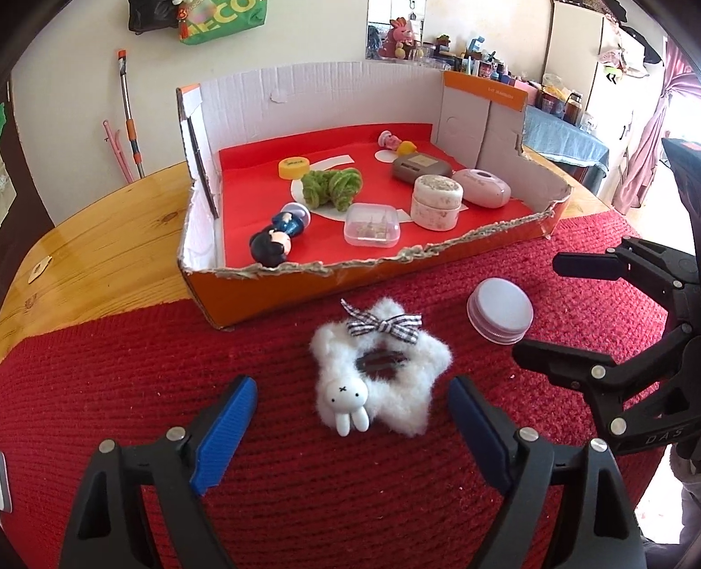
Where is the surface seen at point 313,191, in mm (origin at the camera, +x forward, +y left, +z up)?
(190, 27, 67)

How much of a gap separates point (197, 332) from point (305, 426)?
0.257ft

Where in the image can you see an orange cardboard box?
[352, 280]

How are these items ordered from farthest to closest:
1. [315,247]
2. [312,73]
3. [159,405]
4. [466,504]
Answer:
[312,73] → [315,247] → [159,405] → [466,504]

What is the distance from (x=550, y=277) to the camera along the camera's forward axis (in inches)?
6.55

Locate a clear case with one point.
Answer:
(372, 226)

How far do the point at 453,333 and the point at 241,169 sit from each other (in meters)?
0.25

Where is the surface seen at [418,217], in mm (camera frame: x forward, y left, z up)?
(187, -47, 48)

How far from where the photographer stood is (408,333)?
0.389ft

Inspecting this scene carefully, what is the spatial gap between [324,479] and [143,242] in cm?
23.6

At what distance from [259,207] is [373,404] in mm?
174

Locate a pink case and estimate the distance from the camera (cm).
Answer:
(482,188), 19.2 cm

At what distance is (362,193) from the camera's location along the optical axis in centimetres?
22.4

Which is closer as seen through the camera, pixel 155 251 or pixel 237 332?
pixel 237 332

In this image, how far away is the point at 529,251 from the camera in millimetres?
185

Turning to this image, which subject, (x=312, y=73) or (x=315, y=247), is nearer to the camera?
(x=315, y=247)

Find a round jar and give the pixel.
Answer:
(437,201)

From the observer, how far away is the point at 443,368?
4.58 inches

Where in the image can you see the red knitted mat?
(307, 509)

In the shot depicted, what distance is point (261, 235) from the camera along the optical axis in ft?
0.47

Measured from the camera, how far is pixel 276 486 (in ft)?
0.28

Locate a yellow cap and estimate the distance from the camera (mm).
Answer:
(294,166), 232 mm

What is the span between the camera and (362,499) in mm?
83
